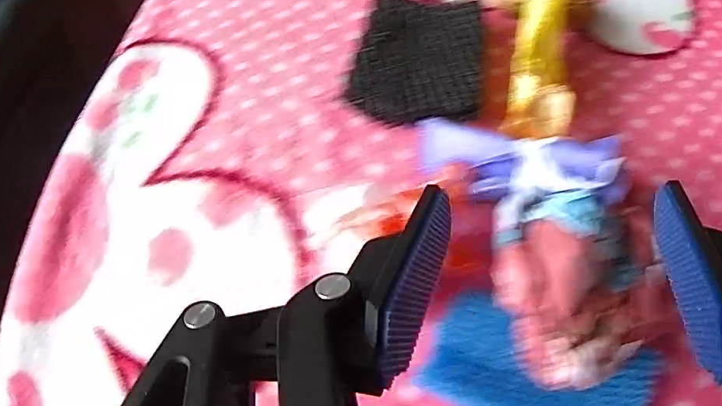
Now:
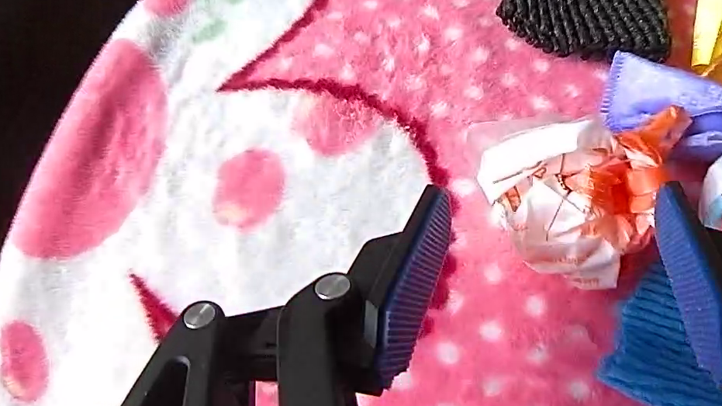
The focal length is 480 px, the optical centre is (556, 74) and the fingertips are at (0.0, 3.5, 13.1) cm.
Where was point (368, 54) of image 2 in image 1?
[246, 145]
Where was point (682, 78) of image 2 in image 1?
[474, 134]
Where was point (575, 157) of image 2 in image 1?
[363, 212]
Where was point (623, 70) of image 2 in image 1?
[428, 134]
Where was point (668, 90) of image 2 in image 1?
[461, 146]
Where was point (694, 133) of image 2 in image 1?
[477, 181]
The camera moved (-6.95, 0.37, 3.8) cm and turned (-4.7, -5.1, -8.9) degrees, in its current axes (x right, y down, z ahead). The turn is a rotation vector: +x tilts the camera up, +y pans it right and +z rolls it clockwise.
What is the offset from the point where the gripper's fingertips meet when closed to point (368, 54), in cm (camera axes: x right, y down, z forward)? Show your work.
Same point in image 1: (246, 145)
Lens distortion: too large to triangulate
Depth by eye ≈ 19.5 cm
Right of the camera ≈ -8.1 cm
Down from the camera ≈ -0.9 cm
Offset = (right, down, depth) - fingertips = (-8.1, -0.9, 19.5) - (0.0, 3.5, 13.1) = (-8.1, -4.4, 6.4) cm
Between the fingers? no
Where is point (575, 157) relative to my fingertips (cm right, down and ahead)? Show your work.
Same point in image 1: (363, 212)
Lens distortion: too large to triangulate
Depth by eye ≈ 13.8 cm
Right of the camera = (x - centre x) × depth / focal length = (575 - 556) × 13.8 / 480 = 0.5 cm
Down from the camera = (y - centre y) × depth / focal length = (157 - 74) × 13.8 / 480 = 2.4 cm
Offset = (right, down, depth) - fingertips = (0.5, 2.4, 13.8) - (0.0, 3.5, 13.1) = (0.5, -1.1, 0.7) cm
Between the fingers? maybe
